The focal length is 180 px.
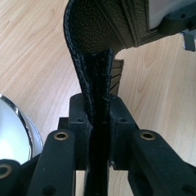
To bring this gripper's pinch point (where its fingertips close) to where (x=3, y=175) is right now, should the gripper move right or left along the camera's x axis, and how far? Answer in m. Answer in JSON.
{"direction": "left", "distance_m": 0.025}

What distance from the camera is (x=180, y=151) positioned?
27.5 cm

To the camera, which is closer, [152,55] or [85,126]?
[85,126]

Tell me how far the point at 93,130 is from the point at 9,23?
13.33 inches

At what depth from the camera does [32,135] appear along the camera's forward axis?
17.5 cm

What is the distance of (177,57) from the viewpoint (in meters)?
0.361

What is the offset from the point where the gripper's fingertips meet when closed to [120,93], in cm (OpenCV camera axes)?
(4.1, -1.5, 18.8)

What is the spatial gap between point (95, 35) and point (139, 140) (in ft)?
0.183

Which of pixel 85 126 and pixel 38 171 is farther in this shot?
pixel 85 126

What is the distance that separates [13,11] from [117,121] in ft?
1.223

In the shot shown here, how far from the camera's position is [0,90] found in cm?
26.3

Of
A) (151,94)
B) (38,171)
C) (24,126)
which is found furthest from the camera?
(151,94)

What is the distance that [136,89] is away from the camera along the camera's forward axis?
311mm

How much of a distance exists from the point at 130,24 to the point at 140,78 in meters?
0.221

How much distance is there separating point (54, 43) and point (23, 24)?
3.08 inches

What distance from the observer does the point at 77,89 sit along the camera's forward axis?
29.0cm

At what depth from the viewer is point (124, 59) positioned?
33.8 centimetres

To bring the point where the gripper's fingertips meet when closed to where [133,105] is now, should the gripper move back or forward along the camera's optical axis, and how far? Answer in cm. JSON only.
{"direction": "forward", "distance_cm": 18.2}

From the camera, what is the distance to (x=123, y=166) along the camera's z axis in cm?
8.3

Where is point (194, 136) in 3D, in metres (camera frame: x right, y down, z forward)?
(0.147, 0.058, 0.290)

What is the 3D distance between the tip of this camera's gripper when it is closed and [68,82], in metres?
0.188

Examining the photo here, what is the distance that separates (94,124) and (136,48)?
0.972ft

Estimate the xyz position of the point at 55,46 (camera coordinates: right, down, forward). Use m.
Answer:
(-0.080, -0.095, 0.322)

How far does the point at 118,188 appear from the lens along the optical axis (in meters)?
0.235

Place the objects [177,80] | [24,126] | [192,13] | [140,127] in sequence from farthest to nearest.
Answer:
[177,80]
[140,127]
[24,126]
[192,13]

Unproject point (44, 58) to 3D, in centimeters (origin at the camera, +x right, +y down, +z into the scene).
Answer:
(-9.5, -7.1, 30.6)

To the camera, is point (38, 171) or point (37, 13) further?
point (37, 13)
